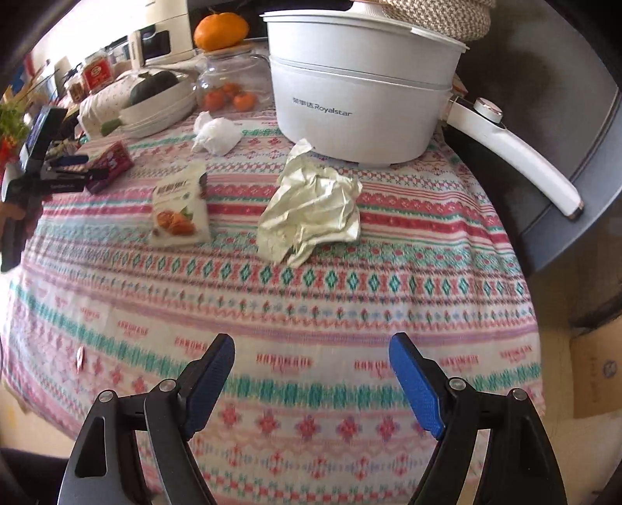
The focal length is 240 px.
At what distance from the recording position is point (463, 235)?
208 mm

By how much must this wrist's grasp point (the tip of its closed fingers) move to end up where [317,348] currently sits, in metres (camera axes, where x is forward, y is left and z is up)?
(0.039, -0.002, -0.018)

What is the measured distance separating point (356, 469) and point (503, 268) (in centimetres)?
24.3

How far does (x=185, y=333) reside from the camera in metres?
0.17

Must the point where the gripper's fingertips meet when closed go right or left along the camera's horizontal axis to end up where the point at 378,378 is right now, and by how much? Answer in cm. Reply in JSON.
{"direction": "right", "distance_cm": 4.7}

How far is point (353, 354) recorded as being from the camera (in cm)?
16.6

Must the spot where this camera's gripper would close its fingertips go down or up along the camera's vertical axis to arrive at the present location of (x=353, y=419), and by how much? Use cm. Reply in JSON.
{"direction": "down", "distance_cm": 6.6}

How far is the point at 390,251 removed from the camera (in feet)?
0.68

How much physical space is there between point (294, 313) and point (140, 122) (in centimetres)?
40.8

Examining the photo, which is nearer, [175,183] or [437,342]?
[437,342]

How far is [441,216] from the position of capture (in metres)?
0.23

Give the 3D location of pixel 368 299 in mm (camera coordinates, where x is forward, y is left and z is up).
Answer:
(186, -44, -21)

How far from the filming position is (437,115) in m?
0.20

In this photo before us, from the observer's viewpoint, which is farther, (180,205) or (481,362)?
(180,205)

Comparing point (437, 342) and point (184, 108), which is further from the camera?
point (184, 108)

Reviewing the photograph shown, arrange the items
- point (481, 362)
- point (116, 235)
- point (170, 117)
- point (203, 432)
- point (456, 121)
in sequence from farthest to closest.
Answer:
point (170, 117) > point (116, 235) > point (456, 121) > point (481, 362) > point (203, 432)

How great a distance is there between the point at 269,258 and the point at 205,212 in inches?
3.01

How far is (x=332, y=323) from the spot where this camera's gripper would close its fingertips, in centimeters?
4.9

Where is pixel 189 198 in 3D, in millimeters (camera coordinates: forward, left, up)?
(193, 113, 69)

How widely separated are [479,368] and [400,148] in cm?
23.4

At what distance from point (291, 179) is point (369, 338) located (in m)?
0.14

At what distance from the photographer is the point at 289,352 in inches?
6.56

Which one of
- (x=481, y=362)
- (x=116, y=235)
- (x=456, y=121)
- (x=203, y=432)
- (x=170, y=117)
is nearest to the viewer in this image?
(x=203, y=432)

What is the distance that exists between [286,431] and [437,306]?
0.15 m

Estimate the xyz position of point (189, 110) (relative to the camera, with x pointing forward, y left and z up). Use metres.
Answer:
(0.316, 0.221, 0.295)

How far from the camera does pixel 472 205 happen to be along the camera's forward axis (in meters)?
0.24

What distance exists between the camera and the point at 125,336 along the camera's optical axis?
0.16 meters
